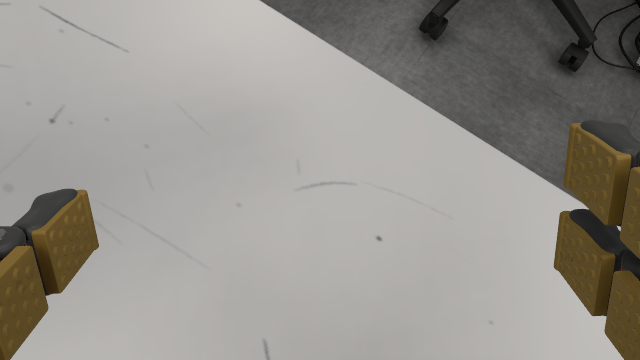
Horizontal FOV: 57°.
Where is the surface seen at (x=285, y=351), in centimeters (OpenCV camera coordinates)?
(-2.0, 10.2, 35.1)

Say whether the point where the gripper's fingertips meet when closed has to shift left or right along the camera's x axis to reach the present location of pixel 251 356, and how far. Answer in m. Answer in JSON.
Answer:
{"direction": "left", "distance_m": 0.042}

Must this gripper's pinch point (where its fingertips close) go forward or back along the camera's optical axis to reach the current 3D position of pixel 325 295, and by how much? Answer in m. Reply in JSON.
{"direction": "forward", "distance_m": 0.200}

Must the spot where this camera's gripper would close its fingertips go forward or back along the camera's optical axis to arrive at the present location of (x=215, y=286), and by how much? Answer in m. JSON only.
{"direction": "forward", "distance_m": 0.193}

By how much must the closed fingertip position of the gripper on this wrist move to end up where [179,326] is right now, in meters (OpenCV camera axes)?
(-0.084, 0.079, 0.179)

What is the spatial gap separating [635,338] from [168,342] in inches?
10.72

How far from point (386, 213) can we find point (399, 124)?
7.2 cm

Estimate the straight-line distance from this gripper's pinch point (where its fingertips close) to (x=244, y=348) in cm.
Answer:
20.7

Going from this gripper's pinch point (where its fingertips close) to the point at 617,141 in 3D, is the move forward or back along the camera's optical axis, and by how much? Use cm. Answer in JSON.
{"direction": "back", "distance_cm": 2.8}

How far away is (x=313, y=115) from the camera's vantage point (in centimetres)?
42.5

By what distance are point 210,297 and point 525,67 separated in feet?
4.20

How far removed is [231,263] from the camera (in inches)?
14.54

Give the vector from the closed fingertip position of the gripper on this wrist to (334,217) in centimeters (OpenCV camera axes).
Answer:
(0.8, 1.7, 22.4)

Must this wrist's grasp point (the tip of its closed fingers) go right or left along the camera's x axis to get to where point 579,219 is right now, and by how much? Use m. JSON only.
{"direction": "right", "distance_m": 0.069}

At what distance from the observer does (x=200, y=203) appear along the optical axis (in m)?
0.38

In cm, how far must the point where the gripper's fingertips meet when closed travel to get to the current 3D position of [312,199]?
22.8

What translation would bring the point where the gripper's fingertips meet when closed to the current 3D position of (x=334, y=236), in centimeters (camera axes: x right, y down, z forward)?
(0.8, 2.9, 21.8)

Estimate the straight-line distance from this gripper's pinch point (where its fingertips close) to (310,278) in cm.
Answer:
21.1

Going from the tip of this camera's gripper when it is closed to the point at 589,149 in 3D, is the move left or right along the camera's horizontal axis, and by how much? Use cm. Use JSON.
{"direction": "right", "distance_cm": 6.5}

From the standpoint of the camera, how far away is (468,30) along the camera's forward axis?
4.844ft
